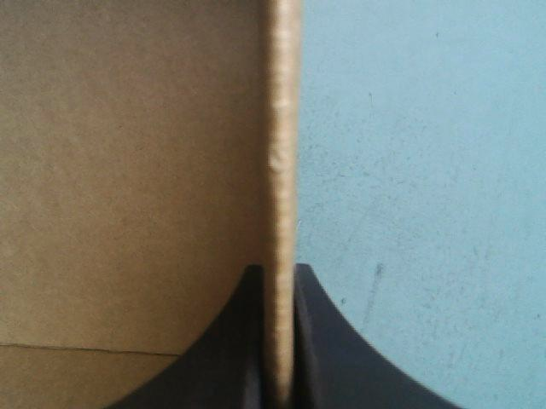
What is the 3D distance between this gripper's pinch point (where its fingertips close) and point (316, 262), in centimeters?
20.7

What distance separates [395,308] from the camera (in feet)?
1.063

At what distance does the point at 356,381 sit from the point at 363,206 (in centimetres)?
27.7

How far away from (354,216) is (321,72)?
0.124 m

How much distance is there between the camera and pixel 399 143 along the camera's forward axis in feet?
1.151

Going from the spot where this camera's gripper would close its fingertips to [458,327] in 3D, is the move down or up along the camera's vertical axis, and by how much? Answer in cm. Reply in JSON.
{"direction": "down", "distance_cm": 7.7}

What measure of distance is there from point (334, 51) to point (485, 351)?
0.268 meters

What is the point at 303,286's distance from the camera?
0.105m

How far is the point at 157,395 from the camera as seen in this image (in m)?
0.062

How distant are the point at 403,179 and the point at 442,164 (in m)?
0.036

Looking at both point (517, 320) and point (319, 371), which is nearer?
point (319, 371)

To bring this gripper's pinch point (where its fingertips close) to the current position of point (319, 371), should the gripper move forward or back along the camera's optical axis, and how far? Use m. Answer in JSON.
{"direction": "back", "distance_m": 0.052}

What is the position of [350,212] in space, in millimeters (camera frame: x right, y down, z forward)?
(62, 22, 335)

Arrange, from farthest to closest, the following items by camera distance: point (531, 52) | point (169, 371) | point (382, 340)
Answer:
point (531, 52), point (382, 340), point (169, 371)

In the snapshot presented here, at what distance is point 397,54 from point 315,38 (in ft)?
0.237

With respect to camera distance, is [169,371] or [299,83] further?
[299,83]

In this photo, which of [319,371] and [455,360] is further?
[455,360]

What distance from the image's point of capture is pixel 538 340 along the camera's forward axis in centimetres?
33.1

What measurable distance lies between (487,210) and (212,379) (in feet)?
1.103

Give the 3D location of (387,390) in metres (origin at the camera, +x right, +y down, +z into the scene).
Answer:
(0.017, 0.031, 0.064)

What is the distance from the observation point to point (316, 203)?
334 millimetres

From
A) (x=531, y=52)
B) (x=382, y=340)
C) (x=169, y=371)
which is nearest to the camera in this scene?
(x=169, y=371)

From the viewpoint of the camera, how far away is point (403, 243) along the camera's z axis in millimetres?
335

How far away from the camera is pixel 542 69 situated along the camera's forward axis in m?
0.378

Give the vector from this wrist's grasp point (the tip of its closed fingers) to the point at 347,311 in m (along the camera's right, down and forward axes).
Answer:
(0.056, 0.064, 0.197)

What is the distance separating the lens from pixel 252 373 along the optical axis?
7.0 centimetres

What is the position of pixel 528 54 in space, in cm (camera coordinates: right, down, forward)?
(22.9, -11.7, 37.9)
